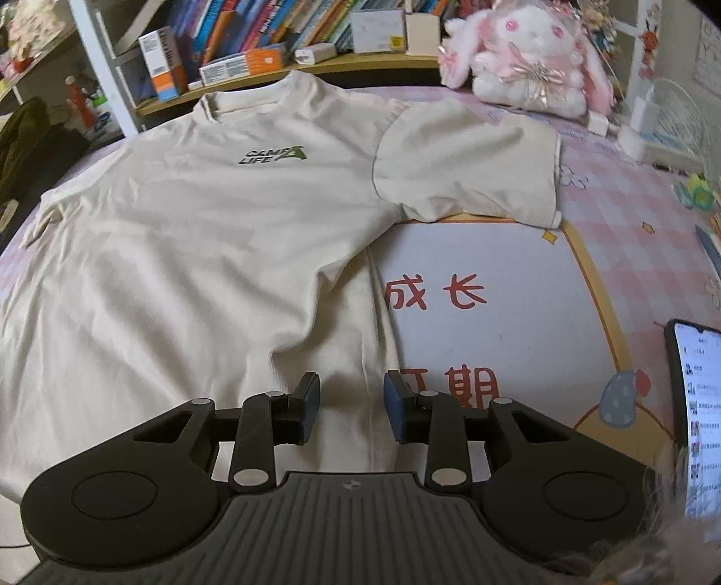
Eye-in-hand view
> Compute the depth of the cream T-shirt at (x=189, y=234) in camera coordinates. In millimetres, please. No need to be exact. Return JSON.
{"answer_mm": 256}
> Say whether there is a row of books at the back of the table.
Yes, a row of books stands at the back.
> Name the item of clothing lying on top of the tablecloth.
A cream T-shirt
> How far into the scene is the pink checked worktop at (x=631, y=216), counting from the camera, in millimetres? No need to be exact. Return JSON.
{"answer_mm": 218}
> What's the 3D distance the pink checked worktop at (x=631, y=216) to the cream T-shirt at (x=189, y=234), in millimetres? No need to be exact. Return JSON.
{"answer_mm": 391}
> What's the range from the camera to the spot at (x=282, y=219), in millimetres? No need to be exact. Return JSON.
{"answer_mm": 241}
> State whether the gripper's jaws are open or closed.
Open
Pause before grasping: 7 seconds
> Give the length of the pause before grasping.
7 seconds
